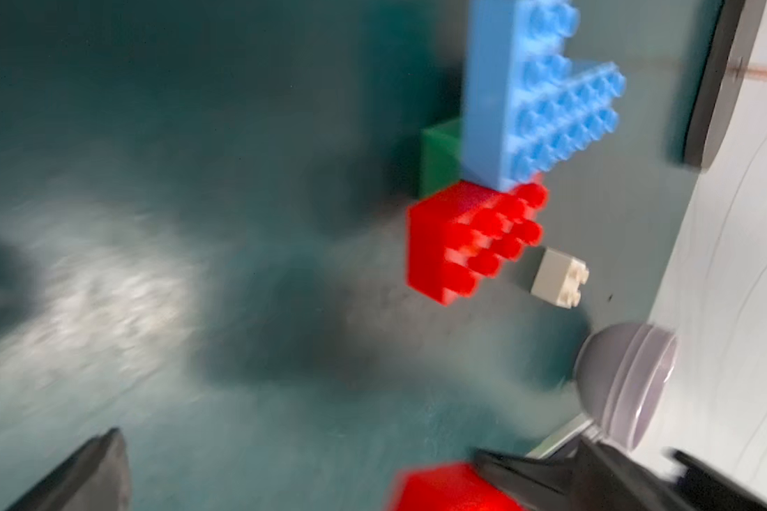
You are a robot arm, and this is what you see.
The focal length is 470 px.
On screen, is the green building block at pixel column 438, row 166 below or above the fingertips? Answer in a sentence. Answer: In the picture, the green building block at pixel column 438, row 166 is above the fingertips.
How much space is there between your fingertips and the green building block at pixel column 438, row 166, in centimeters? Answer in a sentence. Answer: The gap from the gripper tips to the green building block at pixel column 438, row 166 is around 12.0cm.
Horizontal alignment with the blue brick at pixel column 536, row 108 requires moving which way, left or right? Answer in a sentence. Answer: To reach the blue brick at pixel column 536, row 108, the hand has to go right.
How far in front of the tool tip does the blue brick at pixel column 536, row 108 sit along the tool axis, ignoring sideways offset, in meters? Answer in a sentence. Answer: Measured along the approach axis, the fingertips are short of the blue brick at pixel column 536, row 108 by 0.105m.
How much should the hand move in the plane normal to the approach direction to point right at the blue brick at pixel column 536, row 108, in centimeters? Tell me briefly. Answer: Go 6.7cm right and 4.1cm up.
